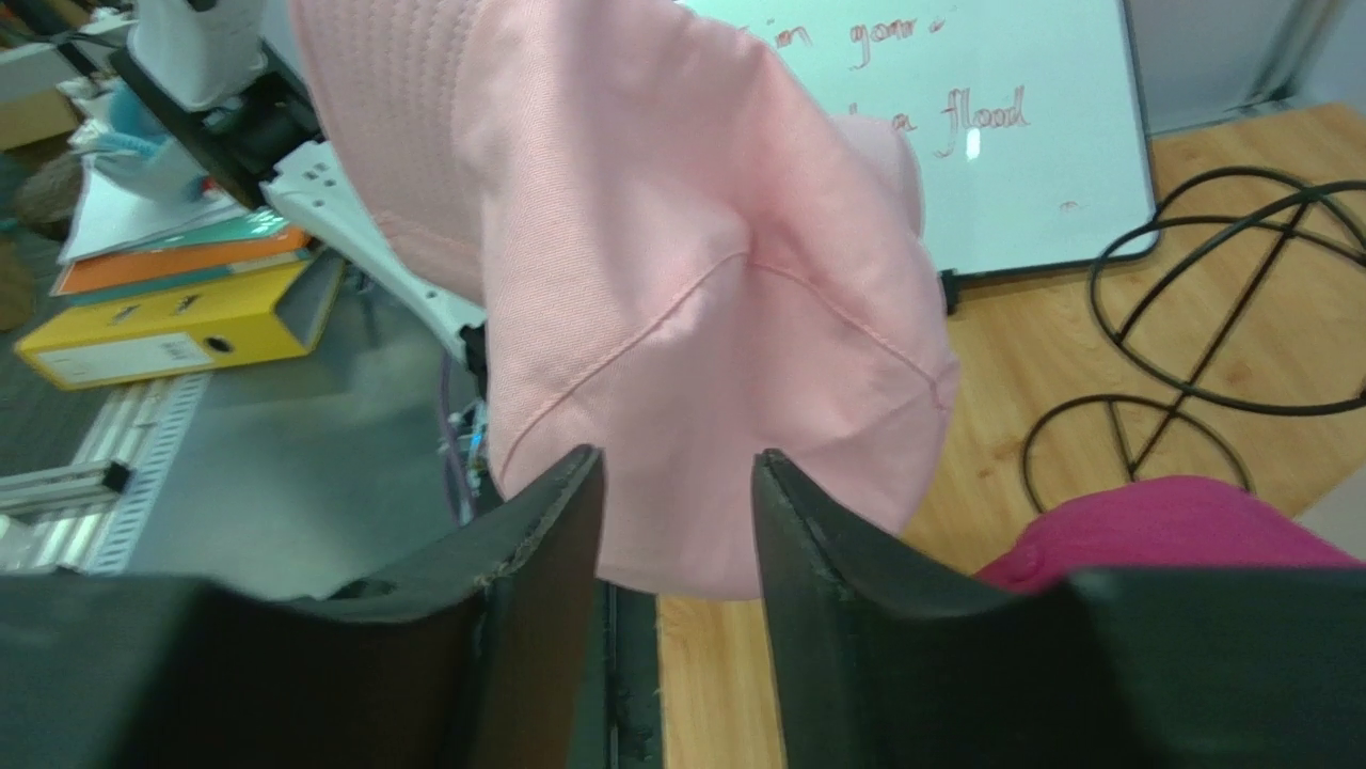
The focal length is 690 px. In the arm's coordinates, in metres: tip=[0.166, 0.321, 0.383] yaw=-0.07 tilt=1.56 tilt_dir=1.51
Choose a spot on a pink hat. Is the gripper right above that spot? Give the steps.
Pink hat: at (609, 177)
Going straight down, the gripper lands at: (704, 556)
Error right in the picture ≈ -0.009 m
Error up in the picture ≈ 0.063 m
Picture right, in the arm's axes = (cos(yaw), sin(yaw)) = (cos(-0.07), sin(-0.07)) = (0.998, -0.070)
Picture up, in the arm's axes = (-sin(yaw), cos(yaw)) = (0.070, 0.998)
Move = error right · picture right + error up · picture up = -0.009 · (0.998, -0.070) + 0.063 · (0.070, 0.998) = (-0.005, 0.064) m
Goal = tip + move = (0.166, 0.321) + (-0.005, 0.064) = (0.161, 0.385) m
Distance to move = √((-0.005)² + 0.064²) = 0.064 m
Lined up (within 0.02 m)? 0.064 ≥ 0.02, so no
